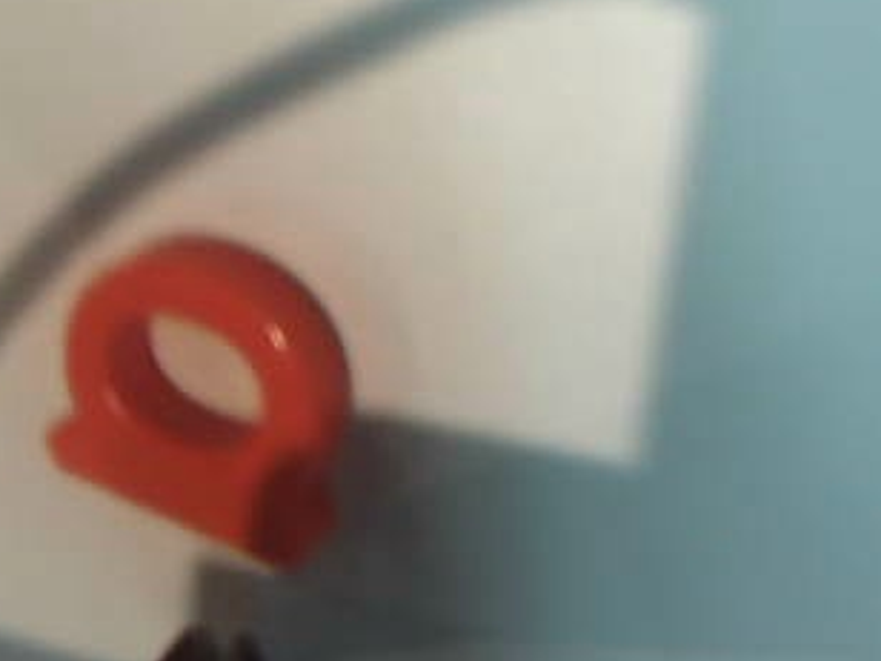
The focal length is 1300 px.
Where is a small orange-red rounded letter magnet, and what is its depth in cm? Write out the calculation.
Position in the image: (241, 479)
Edges: (69, 321), (338, 441)
Apparent span = sqrt((338 - 69)^2 + (441 - 321)^2) = 295 px
Actual span: about 2.3 cm
Depth = focal length * actual span / apparent span = 1300 * 2.3 / 295 = 10.1 cm
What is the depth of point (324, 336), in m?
0.097
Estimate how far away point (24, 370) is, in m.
0.111
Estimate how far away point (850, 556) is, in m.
0.085
